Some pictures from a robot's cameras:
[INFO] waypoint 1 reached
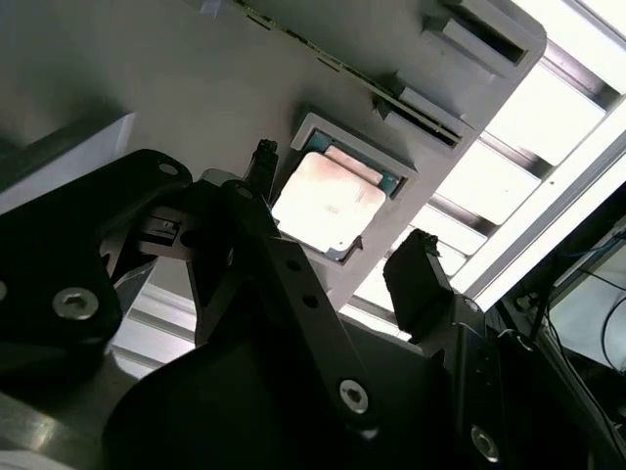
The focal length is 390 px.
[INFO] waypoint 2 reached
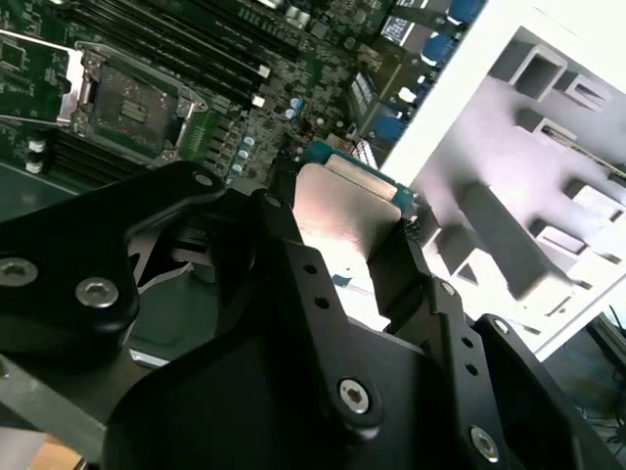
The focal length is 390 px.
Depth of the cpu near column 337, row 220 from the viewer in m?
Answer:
about 0.139 metres
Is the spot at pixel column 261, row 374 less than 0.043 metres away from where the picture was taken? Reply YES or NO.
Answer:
NO
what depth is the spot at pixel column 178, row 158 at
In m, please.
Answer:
about 0.329 metres
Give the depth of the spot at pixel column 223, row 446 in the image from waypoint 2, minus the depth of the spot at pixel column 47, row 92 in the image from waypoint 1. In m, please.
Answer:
-0.115 metres
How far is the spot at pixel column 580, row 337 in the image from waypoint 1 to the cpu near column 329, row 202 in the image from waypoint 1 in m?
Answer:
about 1.400 metres
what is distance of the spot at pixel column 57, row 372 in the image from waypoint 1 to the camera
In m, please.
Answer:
about 0.056 metres
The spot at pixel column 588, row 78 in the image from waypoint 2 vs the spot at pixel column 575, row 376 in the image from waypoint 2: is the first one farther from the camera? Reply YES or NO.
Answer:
NO
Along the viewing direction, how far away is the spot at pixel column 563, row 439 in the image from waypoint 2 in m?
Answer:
about 0.081 metres
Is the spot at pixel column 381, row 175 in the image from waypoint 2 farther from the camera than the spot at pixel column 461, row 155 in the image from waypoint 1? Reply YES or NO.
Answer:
NO
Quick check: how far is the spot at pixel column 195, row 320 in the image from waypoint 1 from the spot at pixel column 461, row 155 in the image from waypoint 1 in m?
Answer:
about 0.186 metres
